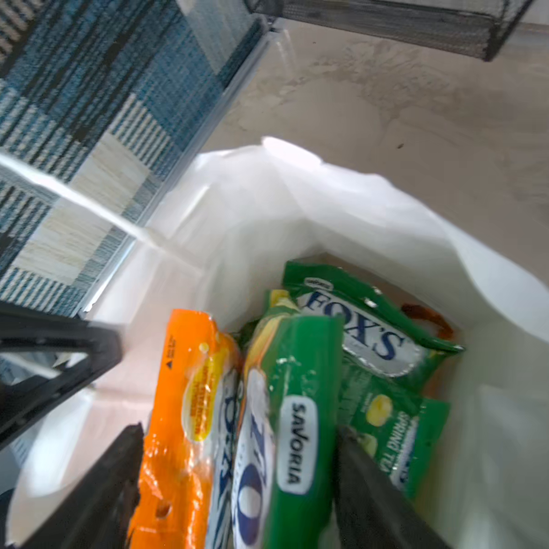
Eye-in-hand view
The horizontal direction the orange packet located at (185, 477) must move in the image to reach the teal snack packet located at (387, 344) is right.
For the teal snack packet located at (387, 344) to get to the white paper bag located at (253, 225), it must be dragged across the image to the left.
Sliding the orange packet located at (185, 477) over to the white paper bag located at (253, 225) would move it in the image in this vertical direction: up.
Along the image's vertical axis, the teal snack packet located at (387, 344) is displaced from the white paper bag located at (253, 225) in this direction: down.
